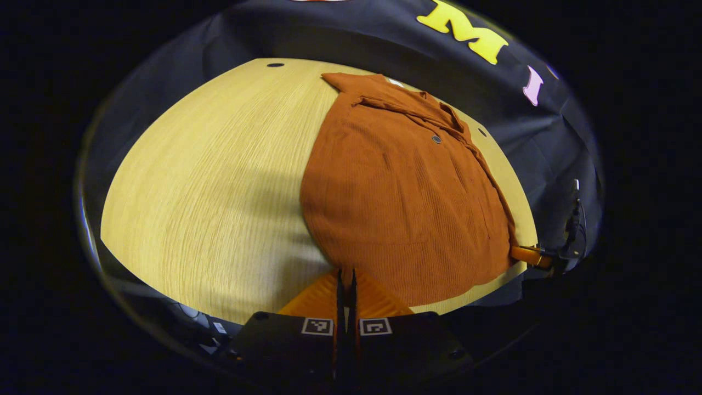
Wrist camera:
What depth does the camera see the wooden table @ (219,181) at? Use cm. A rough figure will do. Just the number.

14

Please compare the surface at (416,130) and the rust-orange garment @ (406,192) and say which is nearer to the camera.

rust-orange garment @ (406,192)

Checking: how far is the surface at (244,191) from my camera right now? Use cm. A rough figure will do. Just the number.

15

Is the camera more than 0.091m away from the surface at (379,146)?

Yes.

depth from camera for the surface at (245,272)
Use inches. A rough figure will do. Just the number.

5

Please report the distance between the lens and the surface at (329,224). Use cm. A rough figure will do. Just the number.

16

